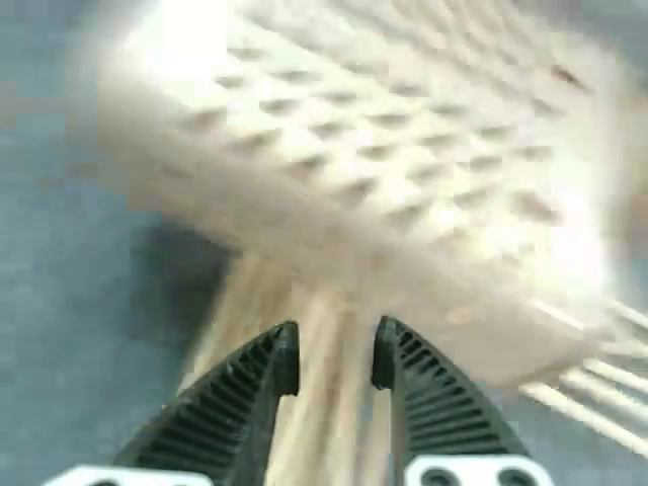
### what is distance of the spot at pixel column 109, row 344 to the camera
17.0 centimeters or so.

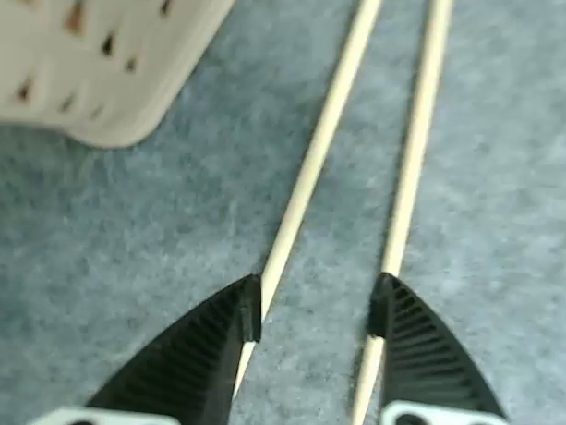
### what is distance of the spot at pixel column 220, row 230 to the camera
13.8 centimeters or so.

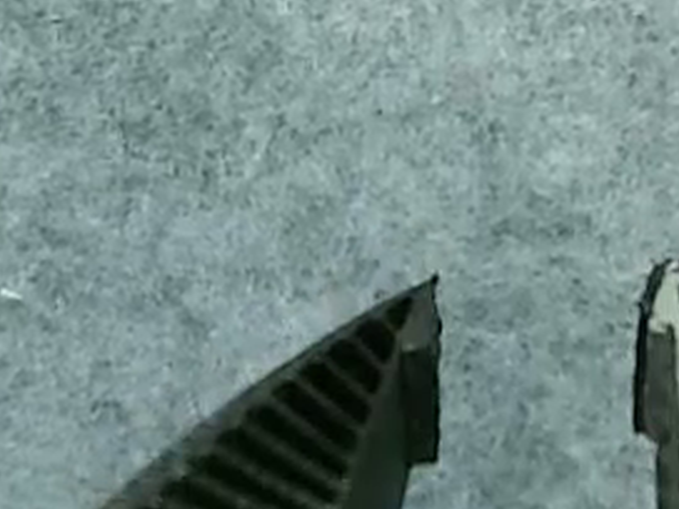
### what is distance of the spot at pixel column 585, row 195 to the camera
14.4 centimeters or so.

